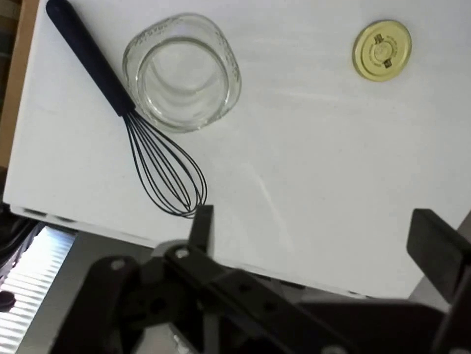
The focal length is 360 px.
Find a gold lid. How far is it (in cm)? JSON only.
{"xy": [381, 48], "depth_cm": 39.8}
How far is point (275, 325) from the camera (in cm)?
7.8
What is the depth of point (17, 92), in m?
0.40
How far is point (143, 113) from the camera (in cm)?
40.6
